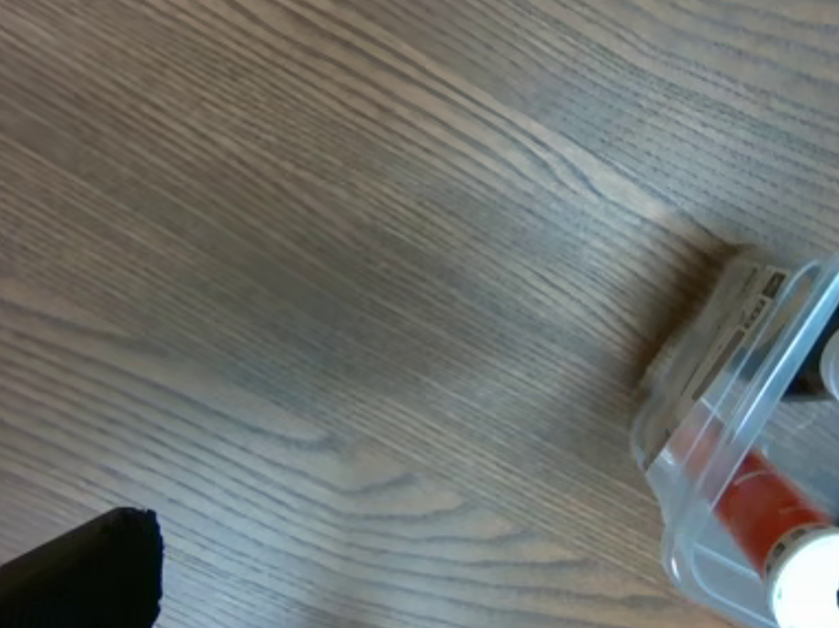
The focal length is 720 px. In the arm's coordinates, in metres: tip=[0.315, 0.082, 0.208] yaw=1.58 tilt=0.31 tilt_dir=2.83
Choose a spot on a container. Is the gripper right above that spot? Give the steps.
Container: at (723, 369)
Spot straight below the gripper: (447, 296)
Gap right in the picture ≈ 0.094 m
Gap up in the picture ≈ -0.016 m
Picture right, in the arm's axes = (cos(yaw), sin(yaw)) = (cos(1.58), sin(1.58)) = (-0.009, 1.000)
Picture up, in the arm's axes = (-sin(yaw), cos(yaw)) = (-1.000, -0.009)
Move = gap right × picture right + gap up × picture up = 0.094 × (-0.009, 1.000) + (-0.016) × (-1.000, -0.009) = (0.015, 0.094) m
Target = tip + move = (0.315, 0.082) + (0.015, 0.094) = (0.330, 0.176) m
Length of the move = √(0.015² + 0.094²) = 0.095 m
Lined up (within 0.02 m)? 0.095 ≥ 0.02, so no
